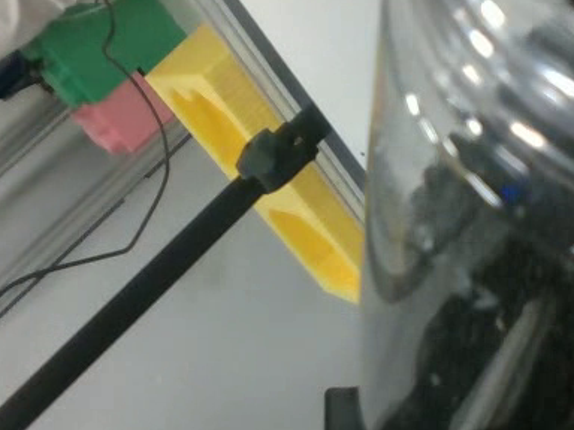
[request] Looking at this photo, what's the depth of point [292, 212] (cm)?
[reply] About 80.6 centimetres from the camera.
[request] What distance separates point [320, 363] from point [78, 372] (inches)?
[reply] Roughly 23.6 inches in a straight line.
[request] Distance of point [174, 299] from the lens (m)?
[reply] Approximately 1.501 metres.
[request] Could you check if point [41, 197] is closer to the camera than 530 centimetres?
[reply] Yep
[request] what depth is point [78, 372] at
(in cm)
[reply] That's 56.2 centimetres.
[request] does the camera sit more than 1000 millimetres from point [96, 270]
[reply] Yep
